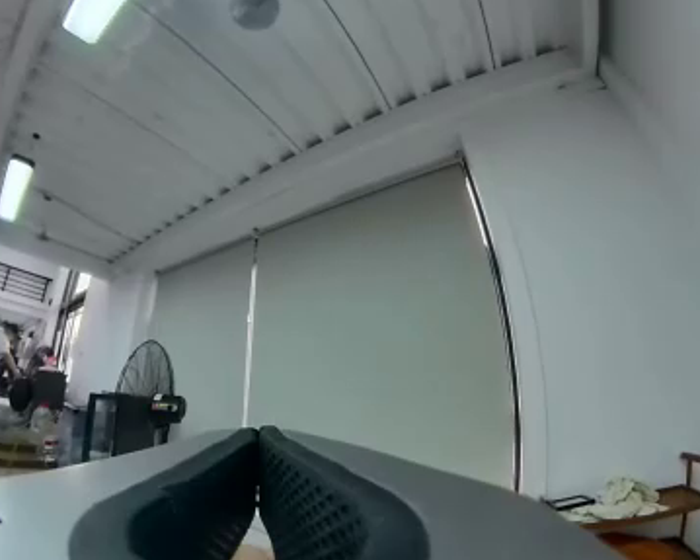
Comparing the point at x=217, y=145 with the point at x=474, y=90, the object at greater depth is the point at x=217, y=145.
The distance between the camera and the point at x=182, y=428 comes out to 2.56 m.
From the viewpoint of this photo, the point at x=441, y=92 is 2.04 m away.
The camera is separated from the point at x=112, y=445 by 1.89 m.
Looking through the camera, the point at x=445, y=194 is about 2.18 m away.
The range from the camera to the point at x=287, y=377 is 2.26 m.
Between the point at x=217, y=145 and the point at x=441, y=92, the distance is 1.85 m.
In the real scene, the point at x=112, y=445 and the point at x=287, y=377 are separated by 1.79 m, point to point.
